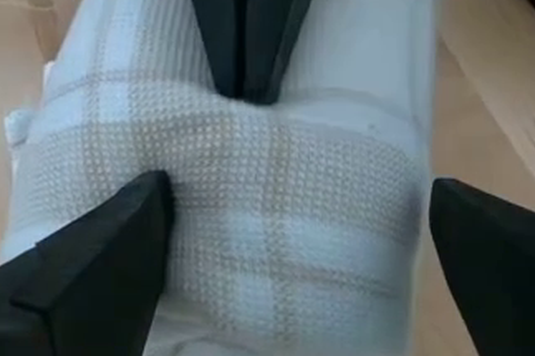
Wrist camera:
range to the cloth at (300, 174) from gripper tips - 0.4 in
